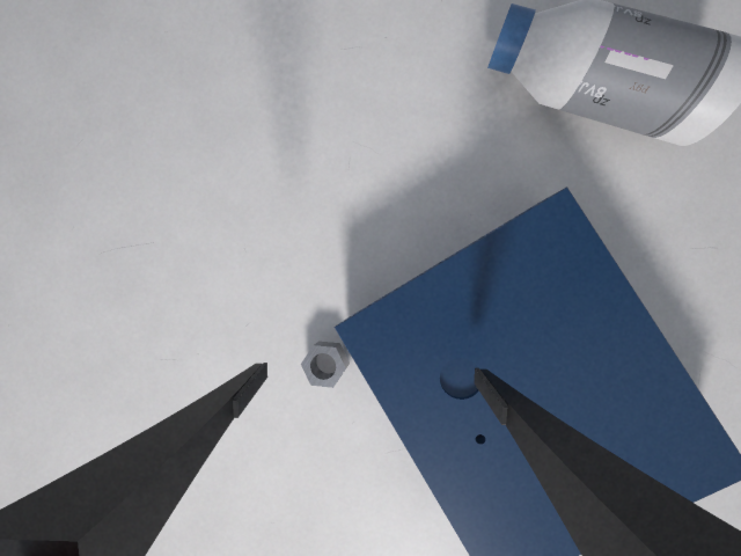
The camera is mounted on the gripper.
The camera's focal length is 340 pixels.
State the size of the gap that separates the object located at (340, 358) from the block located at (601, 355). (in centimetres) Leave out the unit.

1.3

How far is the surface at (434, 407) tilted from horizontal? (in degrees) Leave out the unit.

0

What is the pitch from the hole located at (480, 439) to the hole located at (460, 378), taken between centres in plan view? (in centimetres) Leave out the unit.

3.3

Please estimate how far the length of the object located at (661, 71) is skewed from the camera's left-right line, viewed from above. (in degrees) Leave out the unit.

20

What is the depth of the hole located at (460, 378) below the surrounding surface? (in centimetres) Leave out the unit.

0.3

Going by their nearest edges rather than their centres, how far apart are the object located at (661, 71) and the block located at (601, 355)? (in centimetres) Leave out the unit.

4.6

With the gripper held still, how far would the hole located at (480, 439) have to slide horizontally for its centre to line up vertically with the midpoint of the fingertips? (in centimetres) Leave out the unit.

6.8

